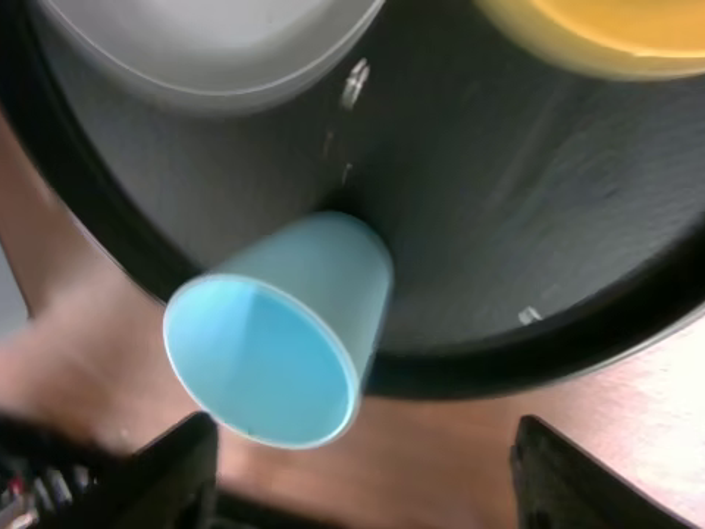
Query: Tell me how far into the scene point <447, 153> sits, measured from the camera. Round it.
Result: Approx. 8 inches
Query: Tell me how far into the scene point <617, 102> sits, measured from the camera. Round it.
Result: Approx. 7 inches
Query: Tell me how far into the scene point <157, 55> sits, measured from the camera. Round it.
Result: Approx. 9 inches
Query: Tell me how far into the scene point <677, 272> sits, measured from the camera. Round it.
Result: Approx. 7 inches
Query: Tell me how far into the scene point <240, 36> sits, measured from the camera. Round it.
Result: Approx. 8 inches
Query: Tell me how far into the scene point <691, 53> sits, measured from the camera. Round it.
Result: Approx. 5 inches
